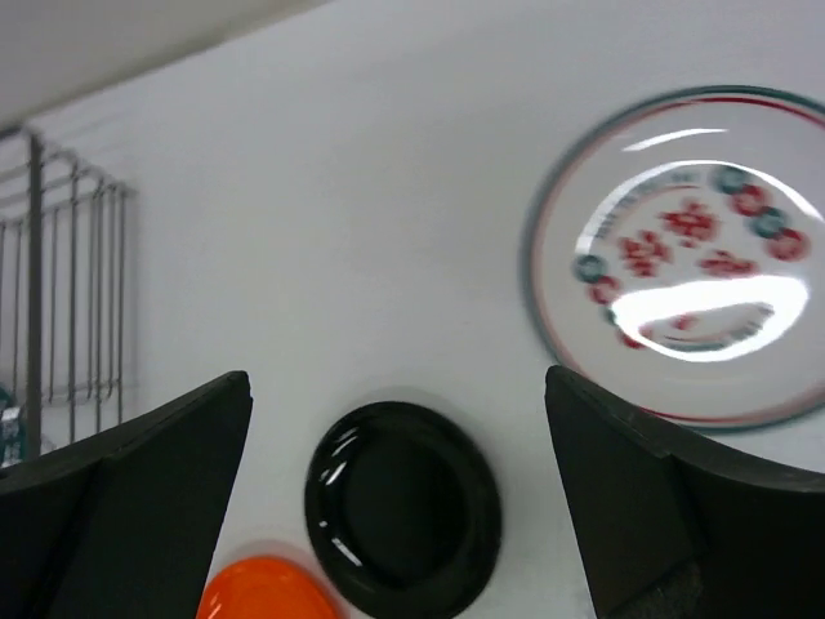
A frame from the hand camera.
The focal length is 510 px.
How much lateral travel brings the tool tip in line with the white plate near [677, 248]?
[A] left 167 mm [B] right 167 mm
[B] right 167 mm
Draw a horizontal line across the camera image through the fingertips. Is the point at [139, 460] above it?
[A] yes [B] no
[B] no
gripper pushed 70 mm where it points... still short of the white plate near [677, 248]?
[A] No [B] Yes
[B] Yes
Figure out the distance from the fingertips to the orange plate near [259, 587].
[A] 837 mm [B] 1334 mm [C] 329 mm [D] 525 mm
[C] 329 mm
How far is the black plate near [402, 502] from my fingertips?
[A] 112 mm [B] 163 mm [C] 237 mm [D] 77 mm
[C] 237 mm
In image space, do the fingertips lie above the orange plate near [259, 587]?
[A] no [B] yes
[B] yes
